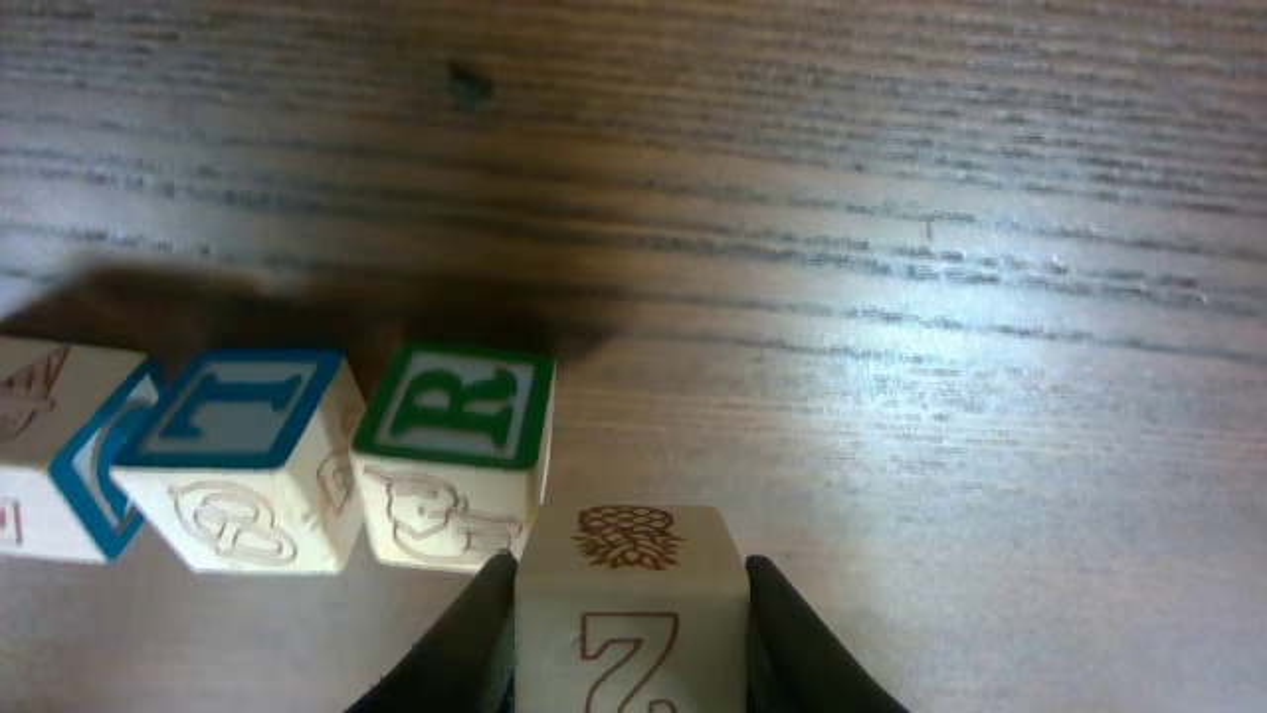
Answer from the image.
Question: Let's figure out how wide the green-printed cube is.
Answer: 1.2 in

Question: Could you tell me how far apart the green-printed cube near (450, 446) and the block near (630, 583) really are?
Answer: Roughly 1.6 in in a straight line.

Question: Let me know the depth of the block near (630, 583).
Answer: It's 3.1 in away.

